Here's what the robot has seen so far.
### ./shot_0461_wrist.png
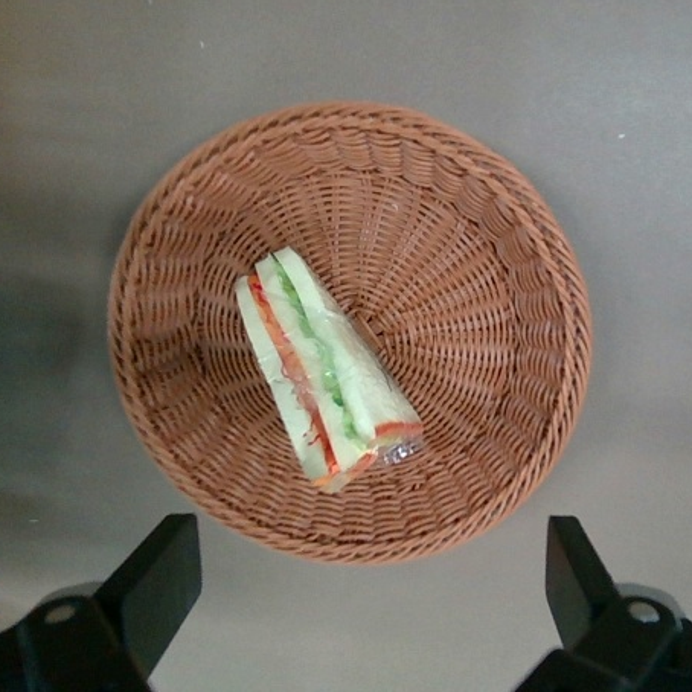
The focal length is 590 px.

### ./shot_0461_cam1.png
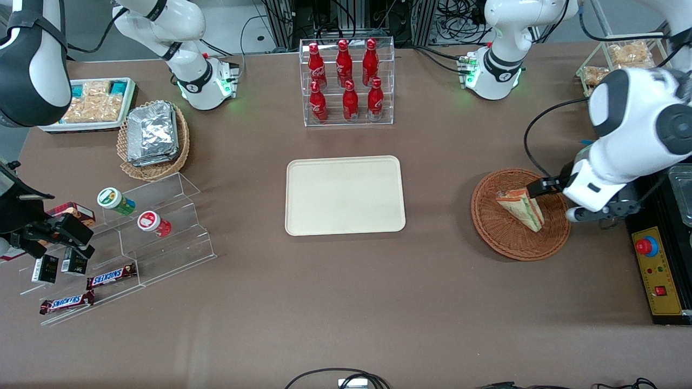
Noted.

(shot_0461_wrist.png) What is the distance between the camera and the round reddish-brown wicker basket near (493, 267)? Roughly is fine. 38 centimetres
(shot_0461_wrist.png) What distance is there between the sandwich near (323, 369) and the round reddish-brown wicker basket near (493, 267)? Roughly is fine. 13 centimetres
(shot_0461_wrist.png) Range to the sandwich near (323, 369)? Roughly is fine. 32 centimetres
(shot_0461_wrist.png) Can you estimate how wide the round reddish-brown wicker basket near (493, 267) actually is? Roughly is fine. 29 centimetres
